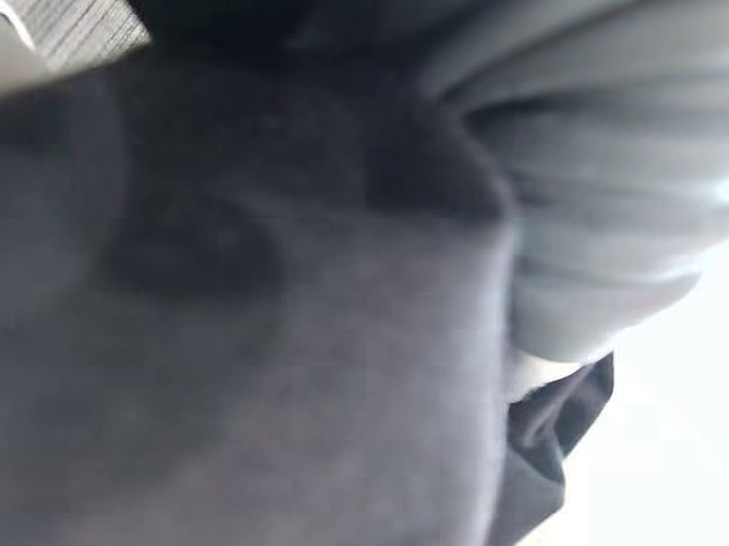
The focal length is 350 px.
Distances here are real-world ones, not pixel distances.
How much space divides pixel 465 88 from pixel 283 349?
0.190 ft

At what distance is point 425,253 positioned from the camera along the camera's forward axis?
0.079 meters

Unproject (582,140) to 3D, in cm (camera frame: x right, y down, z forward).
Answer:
(3.8, -2.3, 6.0)

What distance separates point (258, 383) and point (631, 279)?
3.10 inches

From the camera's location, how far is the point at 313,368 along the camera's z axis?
0.216ft

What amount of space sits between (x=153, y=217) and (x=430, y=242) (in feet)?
0.188

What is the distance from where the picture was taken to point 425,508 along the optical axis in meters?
0.069

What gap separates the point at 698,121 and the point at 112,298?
0.102 metres

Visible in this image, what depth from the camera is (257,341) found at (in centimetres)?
6.4

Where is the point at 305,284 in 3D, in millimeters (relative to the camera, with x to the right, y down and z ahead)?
(-12, 2, 71)

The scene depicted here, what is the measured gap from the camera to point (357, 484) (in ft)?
0.210

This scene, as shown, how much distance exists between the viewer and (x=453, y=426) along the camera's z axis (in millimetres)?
74

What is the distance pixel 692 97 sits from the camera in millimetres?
53

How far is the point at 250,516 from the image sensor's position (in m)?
0.056

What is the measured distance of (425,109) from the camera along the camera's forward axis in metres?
0.072

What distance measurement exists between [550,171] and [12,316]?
96mm

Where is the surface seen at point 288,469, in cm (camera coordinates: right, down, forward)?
(-1.3, 3.4, 6.0)
